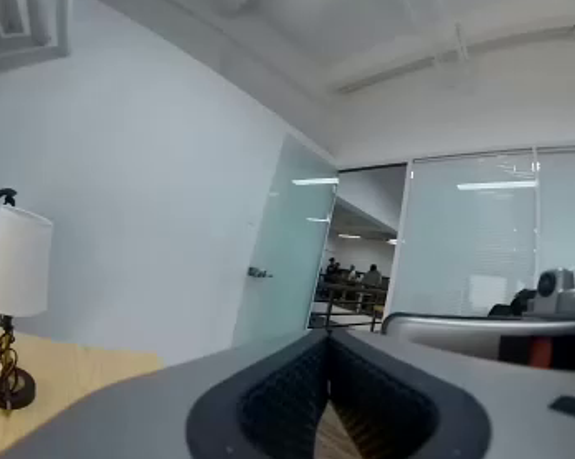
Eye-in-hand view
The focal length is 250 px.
**Question:** The spot at pixel (298, 0) is how far from the camera?
**Answer:** 1.89 metres

**Question:** Has the spot at pixel (321, 215) got more than 2 metres of space between it and the camera? Yes or no?
**Answer:** Yes

**Question:** What's the camera depth reading for the spot at pixel (123, 124)?
**Answer:** 1.54 metres

